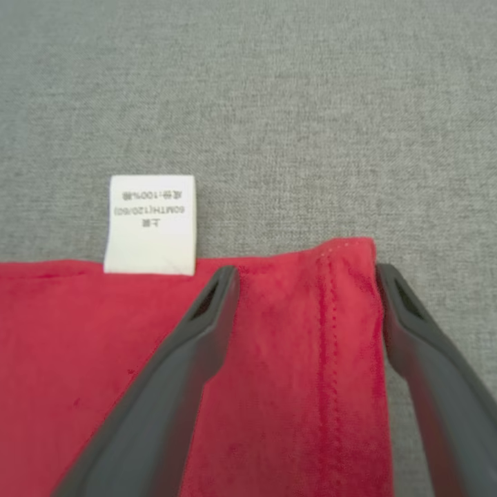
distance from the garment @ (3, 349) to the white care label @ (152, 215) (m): 0.060
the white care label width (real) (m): 0.026
